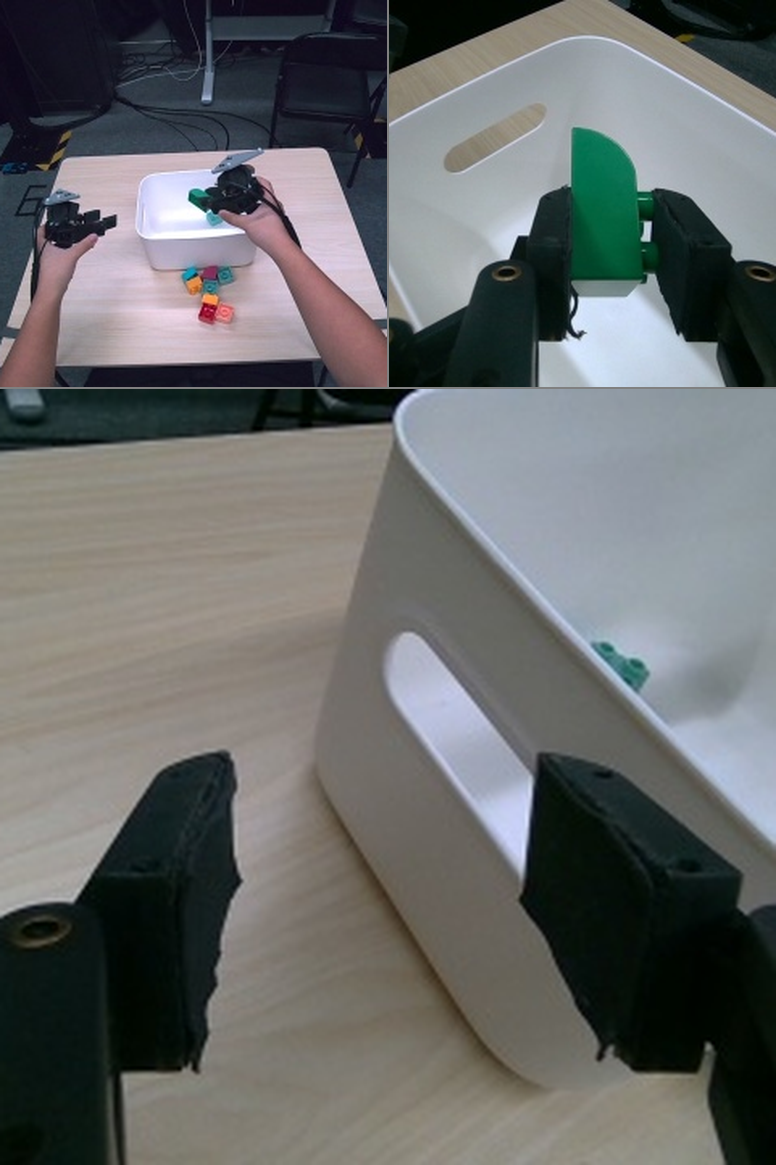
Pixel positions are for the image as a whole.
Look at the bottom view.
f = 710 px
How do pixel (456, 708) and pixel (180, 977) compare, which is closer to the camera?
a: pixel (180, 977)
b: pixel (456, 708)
a
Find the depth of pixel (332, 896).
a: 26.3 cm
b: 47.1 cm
a
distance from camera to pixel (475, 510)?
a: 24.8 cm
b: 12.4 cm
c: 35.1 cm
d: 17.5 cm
a
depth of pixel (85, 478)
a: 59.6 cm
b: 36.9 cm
b
